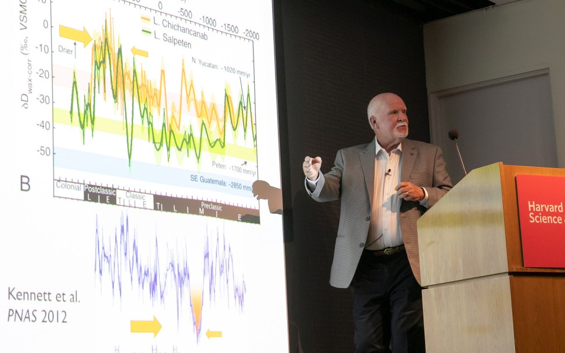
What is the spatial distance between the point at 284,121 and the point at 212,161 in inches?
29.8

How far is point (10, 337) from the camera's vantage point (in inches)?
111

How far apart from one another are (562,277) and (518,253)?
0.16 m

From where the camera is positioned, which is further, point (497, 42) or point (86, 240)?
point (497, 42)

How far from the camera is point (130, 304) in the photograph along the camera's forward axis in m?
3.29

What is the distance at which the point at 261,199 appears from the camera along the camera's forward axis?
13.1 ft

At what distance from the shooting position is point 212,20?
3.95m

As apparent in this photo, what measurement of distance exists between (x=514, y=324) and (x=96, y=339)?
5.26ft

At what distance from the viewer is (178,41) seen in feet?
12.3

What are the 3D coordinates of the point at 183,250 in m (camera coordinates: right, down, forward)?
(-0.44, 0.33, 3.56)

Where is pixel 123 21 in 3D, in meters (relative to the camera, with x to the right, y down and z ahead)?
(-0.70, -0.68, 3.55)

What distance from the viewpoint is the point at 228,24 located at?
4.03 metres

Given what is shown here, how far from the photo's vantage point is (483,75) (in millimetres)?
5443

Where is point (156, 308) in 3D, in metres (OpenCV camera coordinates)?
(-0.53, 0.55, 3.37)

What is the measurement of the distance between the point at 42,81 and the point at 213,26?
3.49 ft

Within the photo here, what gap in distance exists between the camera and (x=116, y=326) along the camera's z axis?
10.5 ft

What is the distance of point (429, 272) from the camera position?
114 inches

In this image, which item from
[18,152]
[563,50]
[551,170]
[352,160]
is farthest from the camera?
[563,50]

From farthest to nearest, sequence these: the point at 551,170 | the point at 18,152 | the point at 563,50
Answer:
the point at 563,50
the point at 18,152
the point at 551,170

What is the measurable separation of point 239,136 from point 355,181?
62 centimetres

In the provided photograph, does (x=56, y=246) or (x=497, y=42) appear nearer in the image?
(x=56, y=246)

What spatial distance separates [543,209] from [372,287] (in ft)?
4.83

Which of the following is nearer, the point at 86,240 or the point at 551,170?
the point at 551,170
